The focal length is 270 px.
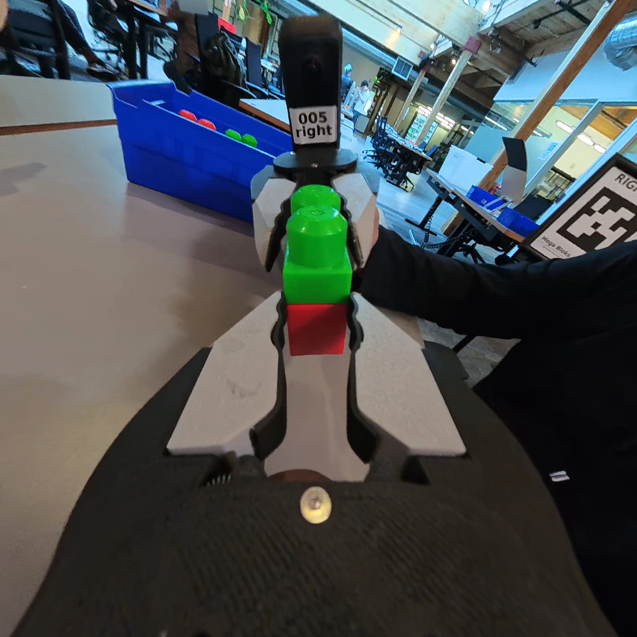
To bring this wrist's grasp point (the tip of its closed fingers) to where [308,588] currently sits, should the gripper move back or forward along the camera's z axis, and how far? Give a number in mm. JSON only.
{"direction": "back", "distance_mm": 112}

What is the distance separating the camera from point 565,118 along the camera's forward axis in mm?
4344

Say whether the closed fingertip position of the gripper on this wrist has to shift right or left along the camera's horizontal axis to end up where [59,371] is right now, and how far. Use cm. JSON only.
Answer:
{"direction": "left", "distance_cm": 16.4}

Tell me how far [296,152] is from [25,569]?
0.306m

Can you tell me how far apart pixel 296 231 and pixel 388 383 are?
7.3cm

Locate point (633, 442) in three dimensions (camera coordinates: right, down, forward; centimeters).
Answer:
(29.7, 11.7, 25.2)

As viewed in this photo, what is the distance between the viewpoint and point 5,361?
0.530 feet

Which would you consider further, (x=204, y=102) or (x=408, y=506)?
(x=204, y=102)

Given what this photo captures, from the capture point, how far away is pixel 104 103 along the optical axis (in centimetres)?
54.3

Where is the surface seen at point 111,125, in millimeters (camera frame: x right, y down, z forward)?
(-367, -343, 474)

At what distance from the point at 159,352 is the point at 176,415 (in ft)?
0.520

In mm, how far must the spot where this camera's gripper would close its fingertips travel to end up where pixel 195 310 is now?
148

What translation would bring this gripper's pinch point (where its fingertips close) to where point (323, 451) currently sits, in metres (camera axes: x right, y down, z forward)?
(0.004, 0.113, 0.046)

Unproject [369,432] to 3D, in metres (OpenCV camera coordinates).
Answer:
(0.013, 0.029, 0.069)

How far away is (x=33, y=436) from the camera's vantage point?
143mm

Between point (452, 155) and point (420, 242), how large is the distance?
1.084 metres

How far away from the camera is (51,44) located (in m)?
2.042

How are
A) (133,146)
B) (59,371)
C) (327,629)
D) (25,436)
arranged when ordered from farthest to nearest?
1. (133,146)
2. (59,371)
3. (25,436)
4. (327,629)

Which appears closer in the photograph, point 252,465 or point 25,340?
point 252,465

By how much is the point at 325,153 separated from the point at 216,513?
0.264 metres

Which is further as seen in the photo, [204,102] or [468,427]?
[204,102]

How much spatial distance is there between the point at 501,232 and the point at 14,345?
8.035 feet

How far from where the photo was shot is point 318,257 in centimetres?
11.8

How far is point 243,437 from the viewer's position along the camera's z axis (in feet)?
0.215

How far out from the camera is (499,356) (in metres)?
2.150

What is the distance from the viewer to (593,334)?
1.039ft

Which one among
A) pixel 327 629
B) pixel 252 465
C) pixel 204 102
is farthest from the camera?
pixel 204 102
